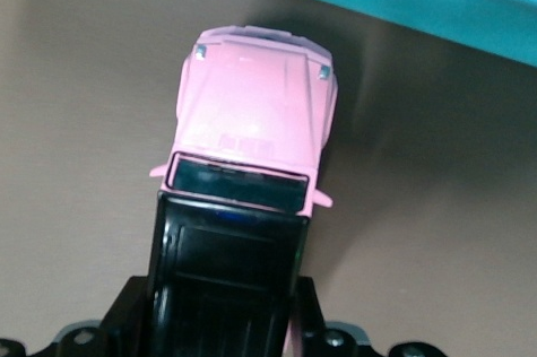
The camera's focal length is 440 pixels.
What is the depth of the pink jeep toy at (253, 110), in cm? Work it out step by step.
Actual span ~ 5.4 cm
Opposite edges: (238, 201), (268, 29)
Span in the image = sqrt((268 - 238)**2 + (201 - 29)**2) = 175 px
Distance from the camera = focal length * actual span / span in the image = 440 * 5.4 / 175 = 13.6 cm
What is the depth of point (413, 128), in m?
0.170
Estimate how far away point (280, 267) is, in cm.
12.1
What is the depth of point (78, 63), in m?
0.180
